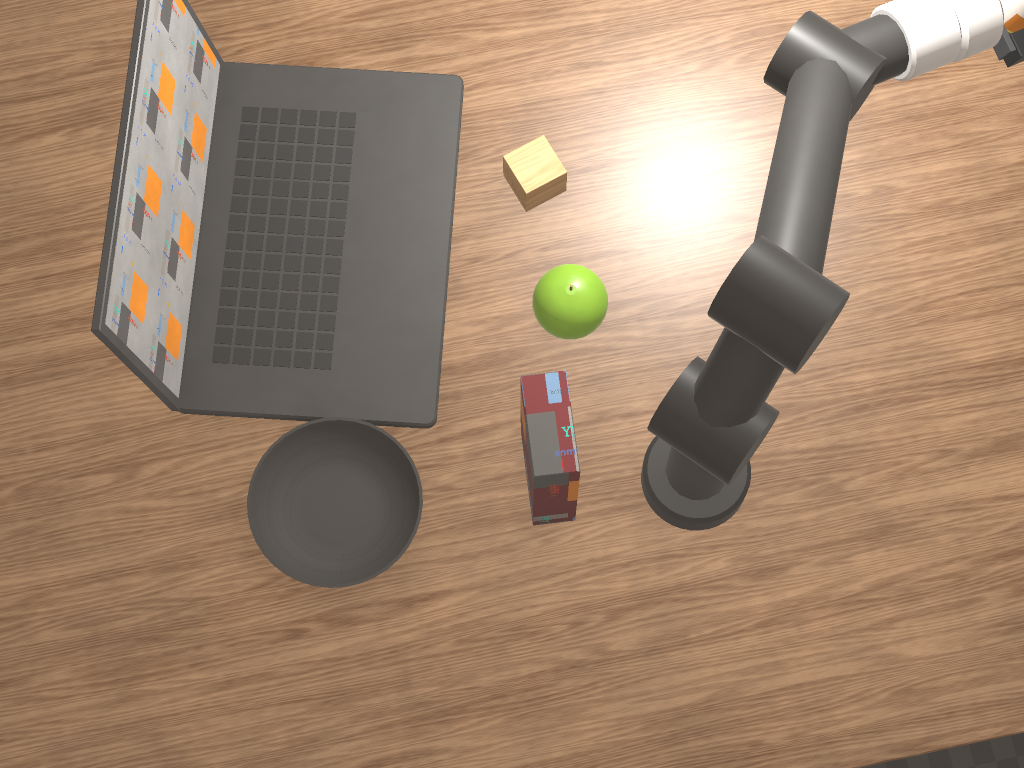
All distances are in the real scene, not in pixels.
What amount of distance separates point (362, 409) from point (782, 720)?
472 millimetres

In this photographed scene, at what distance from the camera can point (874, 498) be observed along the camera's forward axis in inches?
68.86

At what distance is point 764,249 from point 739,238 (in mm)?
382

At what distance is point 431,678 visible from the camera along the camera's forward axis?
5.582 feet

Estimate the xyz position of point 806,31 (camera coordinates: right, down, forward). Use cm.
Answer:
(25.7, -30.8, 167.1)

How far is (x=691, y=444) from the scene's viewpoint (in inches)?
61.10

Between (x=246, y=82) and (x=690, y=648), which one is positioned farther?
(x=246, y=82)

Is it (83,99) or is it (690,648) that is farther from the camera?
(83,99)

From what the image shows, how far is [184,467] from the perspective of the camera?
176.2cm

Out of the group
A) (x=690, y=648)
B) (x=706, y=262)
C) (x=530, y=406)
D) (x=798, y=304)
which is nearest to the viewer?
(x=798, y=304)

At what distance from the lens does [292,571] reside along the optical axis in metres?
1.704

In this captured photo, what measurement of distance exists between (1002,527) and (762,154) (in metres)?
0.423

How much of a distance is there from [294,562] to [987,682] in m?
0.627

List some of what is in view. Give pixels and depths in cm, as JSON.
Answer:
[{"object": "bowl", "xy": [334, 502], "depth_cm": 174.7}, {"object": "cube", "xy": [534, 173], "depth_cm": 180.1}]

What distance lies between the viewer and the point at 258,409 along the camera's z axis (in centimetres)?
176.6

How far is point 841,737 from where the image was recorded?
5.522 ft

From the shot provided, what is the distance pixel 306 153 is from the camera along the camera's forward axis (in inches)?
72.58

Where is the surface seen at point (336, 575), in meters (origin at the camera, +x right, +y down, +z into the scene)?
(-0.157, 0.172, 1.712)
